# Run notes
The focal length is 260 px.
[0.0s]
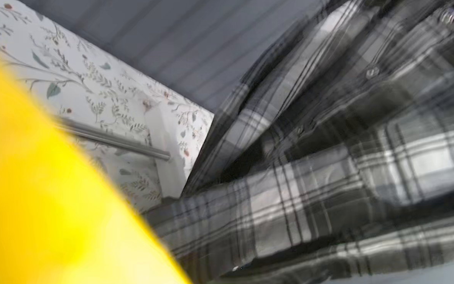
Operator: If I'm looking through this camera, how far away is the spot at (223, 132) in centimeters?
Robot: 34.1 centimetres
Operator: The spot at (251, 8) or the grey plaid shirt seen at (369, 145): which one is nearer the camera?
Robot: The grey plaid shirt seen at (369, 145)
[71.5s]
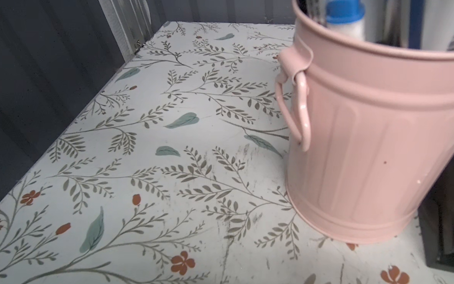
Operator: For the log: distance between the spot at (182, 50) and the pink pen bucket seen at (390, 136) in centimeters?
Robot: 31.1 centimetres
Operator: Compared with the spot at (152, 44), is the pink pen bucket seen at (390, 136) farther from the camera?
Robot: No
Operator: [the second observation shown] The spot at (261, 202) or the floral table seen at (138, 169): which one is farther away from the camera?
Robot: The floral table seen at (138, 169)
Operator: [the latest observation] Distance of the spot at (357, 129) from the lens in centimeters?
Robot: 10.0 centimetres
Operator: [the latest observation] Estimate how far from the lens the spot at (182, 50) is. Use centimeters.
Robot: 36.2 centimetres
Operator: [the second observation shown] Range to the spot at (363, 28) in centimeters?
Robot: 8.4 centimetres
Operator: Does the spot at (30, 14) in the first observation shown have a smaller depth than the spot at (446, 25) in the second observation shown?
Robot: No
